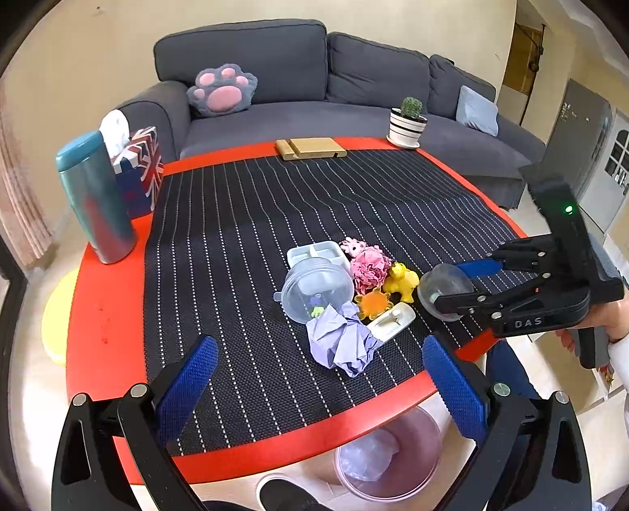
The point at column 341, row 112 is how far from the camera?
1. 35.7 inches
2. 70.9 inches
3. 141.0 inches
4. 280.5 inches
Answer: 1
What's nearer the camera in this picture, the point at column 419, row 158 or the point at column 250, row 299?
1. the point at column 419, row 158
2. the point at column 250, row 299
Answer: 2
Find the depth of the point at column 160, row 87.
1. 48.7 inches
2. 22.3 inches
3. 106.2 inches
4. 231.5 inches
Answer: 2
